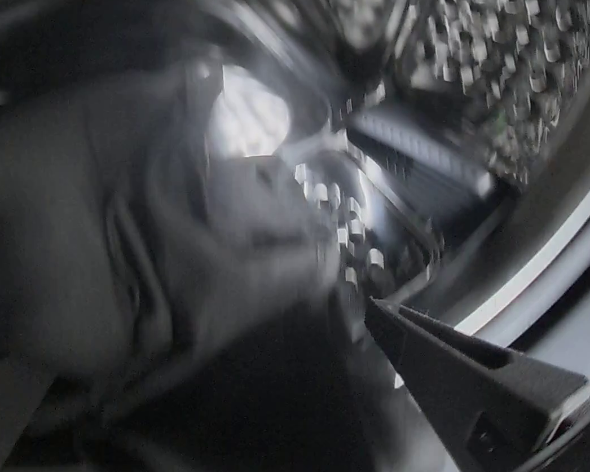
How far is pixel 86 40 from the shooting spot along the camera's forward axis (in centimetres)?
12.1

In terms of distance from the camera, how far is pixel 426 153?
22.4 cm

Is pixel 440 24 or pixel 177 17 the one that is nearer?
pixel 177 17

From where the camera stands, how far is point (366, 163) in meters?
0.29

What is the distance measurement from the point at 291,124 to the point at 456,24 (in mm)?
190

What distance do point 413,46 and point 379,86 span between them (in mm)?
56

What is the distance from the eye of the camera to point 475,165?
20.5 centimetres

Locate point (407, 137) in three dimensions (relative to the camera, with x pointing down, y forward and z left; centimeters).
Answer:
(-7.8, 23.6, -9.7)

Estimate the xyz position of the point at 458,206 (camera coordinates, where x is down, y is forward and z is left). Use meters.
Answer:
(-0.017, 0.217, -0.125)

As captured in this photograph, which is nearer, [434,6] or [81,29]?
[81,29]

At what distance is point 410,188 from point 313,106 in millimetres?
121

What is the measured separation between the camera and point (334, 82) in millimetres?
264

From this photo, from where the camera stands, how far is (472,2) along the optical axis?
0.20 metres

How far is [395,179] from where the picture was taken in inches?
10.45

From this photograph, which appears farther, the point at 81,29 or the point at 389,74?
the point at 389,74

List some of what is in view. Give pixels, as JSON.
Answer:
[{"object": "crumpled dark grey garment", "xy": [43, 221]}]

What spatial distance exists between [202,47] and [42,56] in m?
0.11

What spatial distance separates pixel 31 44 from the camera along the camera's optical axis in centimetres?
10.4
